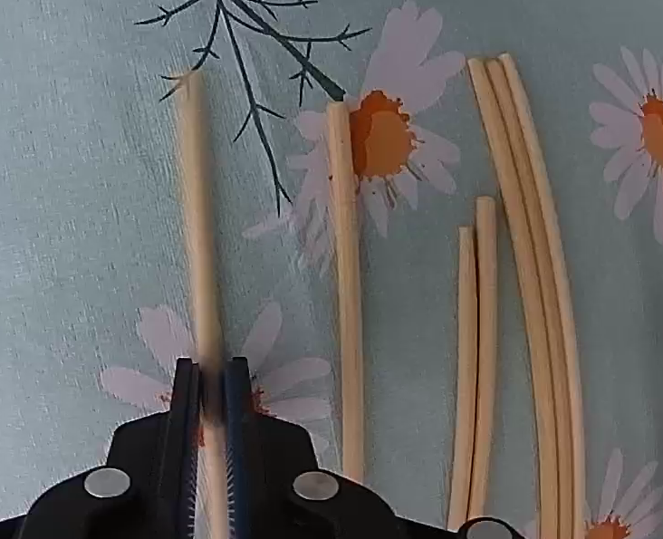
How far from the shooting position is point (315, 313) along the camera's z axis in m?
0.13

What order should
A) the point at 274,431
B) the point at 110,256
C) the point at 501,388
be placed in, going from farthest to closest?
1. the point at 501,388
2. the point at 110,256
3. the point at 274,431

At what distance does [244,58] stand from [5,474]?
0.396 feet

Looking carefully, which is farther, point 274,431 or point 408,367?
point 408,367

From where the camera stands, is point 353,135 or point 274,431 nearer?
point 274,431

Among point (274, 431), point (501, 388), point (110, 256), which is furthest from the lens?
point (501, 388)

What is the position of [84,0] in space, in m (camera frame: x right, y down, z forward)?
(-0.059, -0.068, 0.118)

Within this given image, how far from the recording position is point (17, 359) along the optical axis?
0.386 ft

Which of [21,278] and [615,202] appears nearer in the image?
[21,278]

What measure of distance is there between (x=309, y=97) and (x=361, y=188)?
0.03 m

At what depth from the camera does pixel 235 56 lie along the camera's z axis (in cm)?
12.7

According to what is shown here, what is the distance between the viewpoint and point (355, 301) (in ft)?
0.43

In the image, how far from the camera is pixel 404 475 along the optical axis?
0.14m

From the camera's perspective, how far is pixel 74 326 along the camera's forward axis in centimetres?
12.1

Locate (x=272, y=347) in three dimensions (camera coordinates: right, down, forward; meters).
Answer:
(-0.014, 0.018, 0.130)

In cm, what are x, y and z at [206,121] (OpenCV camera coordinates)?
(-2.9, -3.5, 12.6)

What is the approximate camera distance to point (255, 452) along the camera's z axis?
0.298 feet

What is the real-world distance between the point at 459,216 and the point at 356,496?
3.18 inches

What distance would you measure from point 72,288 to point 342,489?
3.10 inches

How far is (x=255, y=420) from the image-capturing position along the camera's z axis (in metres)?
0.10

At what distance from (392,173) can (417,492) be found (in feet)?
0.27

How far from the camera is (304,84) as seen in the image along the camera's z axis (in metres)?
0.13
